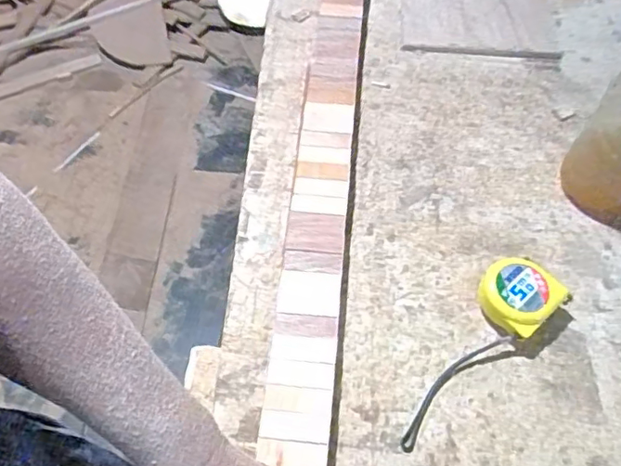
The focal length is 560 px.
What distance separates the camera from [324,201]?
0.570 m

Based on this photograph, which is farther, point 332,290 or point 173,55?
point 173,55

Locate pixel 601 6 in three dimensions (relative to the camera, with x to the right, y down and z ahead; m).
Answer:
(0.390, -0.304, 0.750)

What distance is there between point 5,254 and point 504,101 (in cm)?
57.2

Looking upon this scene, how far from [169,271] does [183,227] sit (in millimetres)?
137

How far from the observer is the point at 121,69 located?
1836 mm

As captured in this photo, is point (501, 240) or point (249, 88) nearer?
point (501, 240)

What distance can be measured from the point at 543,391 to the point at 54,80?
5.824 ft

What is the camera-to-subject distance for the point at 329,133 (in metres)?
0.619

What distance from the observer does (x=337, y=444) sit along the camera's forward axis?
0.471 meters

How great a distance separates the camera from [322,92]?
2.155 feet

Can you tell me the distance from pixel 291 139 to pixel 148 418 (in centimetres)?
38.0

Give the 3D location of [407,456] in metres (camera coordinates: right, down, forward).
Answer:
(0.081, 0.185, 0.464)

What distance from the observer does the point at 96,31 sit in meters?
1.858

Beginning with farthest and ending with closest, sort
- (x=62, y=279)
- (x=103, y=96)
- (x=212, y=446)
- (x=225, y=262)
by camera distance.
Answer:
1. (x=103, y=96)
2. (x=225, y=262)
3. (x=212, y=446)
4. (x=62, y=279)

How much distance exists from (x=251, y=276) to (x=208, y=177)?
114.4 centimetres

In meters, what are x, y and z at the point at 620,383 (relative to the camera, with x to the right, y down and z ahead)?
(0.274, 0.133, 0.494)

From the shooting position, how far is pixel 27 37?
1865 mm

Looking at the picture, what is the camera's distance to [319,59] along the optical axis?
0.693m

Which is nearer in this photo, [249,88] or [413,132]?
[413,132]

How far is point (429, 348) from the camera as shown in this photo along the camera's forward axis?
51.3 centimetres

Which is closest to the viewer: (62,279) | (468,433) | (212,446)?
(62,279)

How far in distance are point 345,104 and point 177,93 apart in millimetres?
1285
